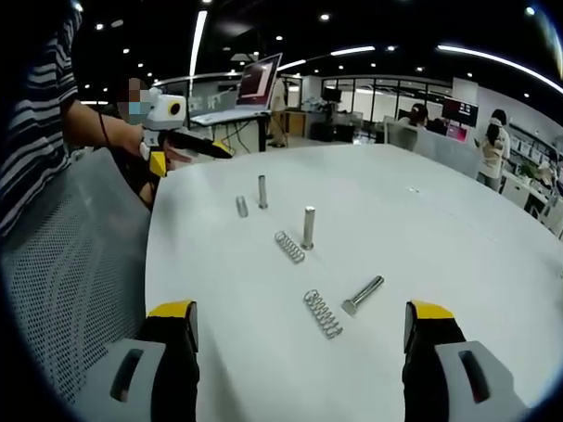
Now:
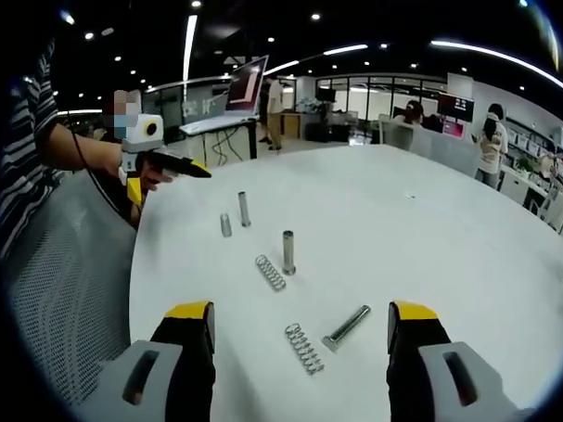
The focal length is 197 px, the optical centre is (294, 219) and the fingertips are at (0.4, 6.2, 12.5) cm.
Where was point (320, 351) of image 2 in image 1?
[338, 315]
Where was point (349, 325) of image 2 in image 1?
[367, 290]
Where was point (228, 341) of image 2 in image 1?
[247, 312]
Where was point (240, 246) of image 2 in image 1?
[258, 225]
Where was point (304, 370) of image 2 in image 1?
[322, 334]
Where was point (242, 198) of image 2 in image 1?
[262, 181]
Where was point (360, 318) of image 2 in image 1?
[376, 286]
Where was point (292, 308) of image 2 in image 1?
[311, 278]
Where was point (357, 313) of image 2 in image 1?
[372, 282]
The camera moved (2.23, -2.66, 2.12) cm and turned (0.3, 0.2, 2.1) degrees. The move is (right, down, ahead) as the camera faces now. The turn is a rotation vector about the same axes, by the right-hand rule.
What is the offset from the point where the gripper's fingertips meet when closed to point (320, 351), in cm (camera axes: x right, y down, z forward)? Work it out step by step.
Match in image 1: (338, 315)
Lens distortion: too large to triangulate
Estimated depth ≈ 14.8 cm
Right of the camera ≈ 2.3 cm
Down from the camera ≈ 11.9 cm
From the fingertips = (right, down, depth) - fingertips = (2.3, 11.9, 14.8) - (0.4, 6.2, 12.5) = (1.9, 5.7, 2.3) cm
Would the fingertips close on that exact spot? no
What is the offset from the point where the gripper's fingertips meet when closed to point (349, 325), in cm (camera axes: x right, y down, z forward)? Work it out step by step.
Match in image 1: (367, 290)
Lens distortion: too large to triangulate
Estimated depth ≈ 16.3 cm
Right of the camera ≈ 5.2 cm
Down from the camera ≈ 10.0 cm
From the fingertips = (right, down, depth) - fingertips = (5.2, 10.0, 16.3) - (0.4, 6.2, 12.5) = (4.8, 3.8, 3.8) cm
Would the fingertips close on that exact spot? no
